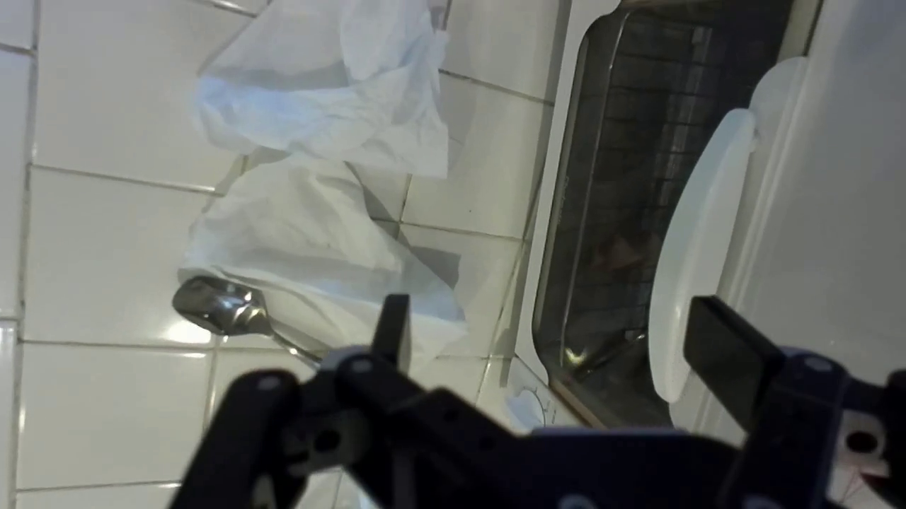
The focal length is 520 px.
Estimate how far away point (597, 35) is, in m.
0.34
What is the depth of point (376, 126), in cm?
32.3
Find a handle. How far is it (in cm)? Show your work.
Location: (690, 261)
Edge pixels: (654, 385), (737, 109)
Span in the image = √((737 - 654)² + (385 - 109)²) = 288 px
Real span ≈ 14.0 cm
Distance = focal length × real span / span in the image = 520 × 14.0 / 288 = 25.3 cm
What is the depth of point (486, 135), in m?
0.39
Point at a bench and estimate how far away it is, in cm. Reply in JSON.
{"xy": [105, 261], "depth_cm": 32.6}
